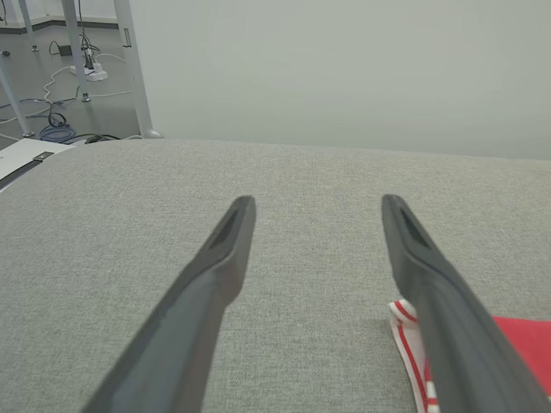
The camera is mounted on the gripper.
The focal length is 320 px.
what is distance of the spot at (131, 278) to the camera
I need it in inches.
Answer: 10.7in
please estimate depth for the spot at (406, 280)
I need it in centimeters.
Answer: 8.2cm
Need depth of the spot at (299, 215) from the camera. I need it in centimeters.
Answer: 32.9cm
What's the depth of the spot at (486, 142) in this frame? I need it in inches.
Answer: 26.6in
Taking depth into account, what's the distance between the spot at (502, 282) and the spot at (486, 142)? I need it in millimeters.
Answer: 543mm
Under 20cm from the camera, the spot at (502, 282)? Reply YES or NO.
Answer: NO
